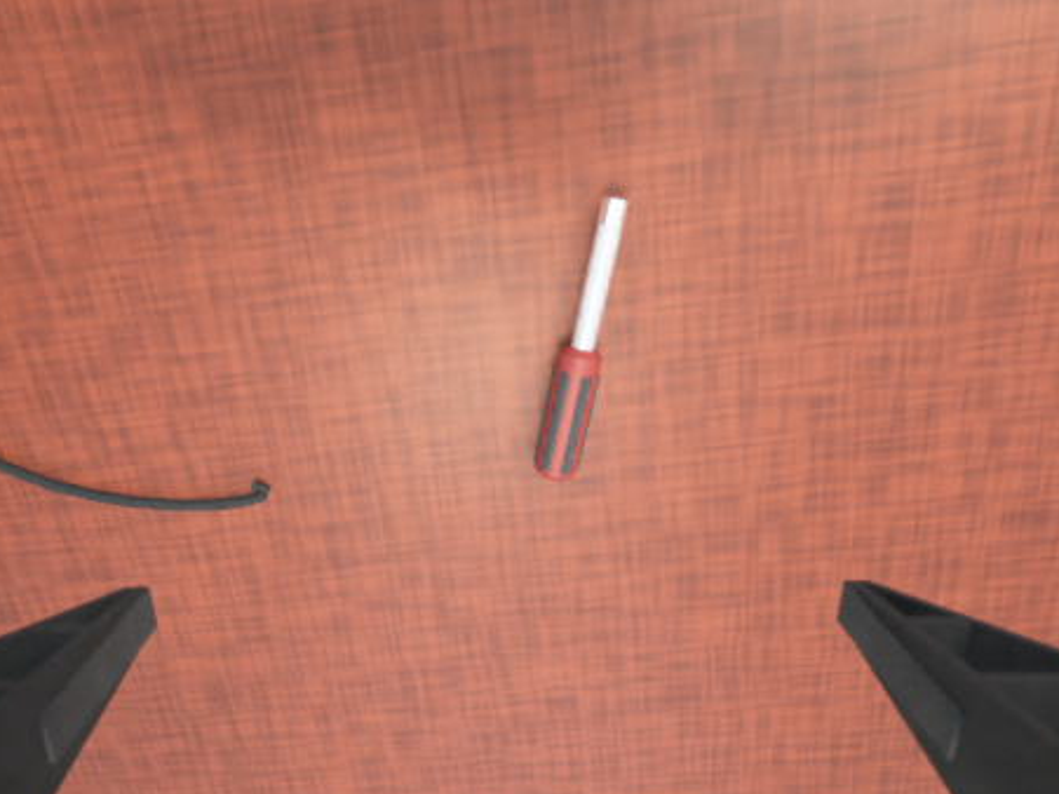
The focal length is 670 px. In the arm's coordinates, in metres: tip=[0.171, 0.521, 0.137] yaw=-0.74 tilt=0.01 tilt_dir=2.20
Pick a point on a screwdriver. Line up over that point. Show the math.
Screwdriver: at (578, 358)
Spot straight below the gripper: (495, 336)
Offset right in the image ≈ 0.033 m
Offset up in the image ≈ -0.005 m
Image right, in the arm's axes = (cos(yaw), sin(yaw)) = (cos(-0.74), sin(-0.74)) = (0.738, -0.674)
Image up, in the arm's axes = (-sin(yaw), cos(yaw)) = (0.674, 0.738)
Move = offset right × image right + offset up × image up = 0.033 × (0.738, -0.674) + (-0.005) × (0.674, 0.738) = (0.021, -0.026) m
New position = tip + move = (0.171, 0.521) + (0.021, -0.026) = (0.192, 0.495) m
Distance to move = √(0.021² + (-0.026)²) = 0.033 m
Already lined up (within 0.02 m)? 0.033 ≥ 0.02, so no
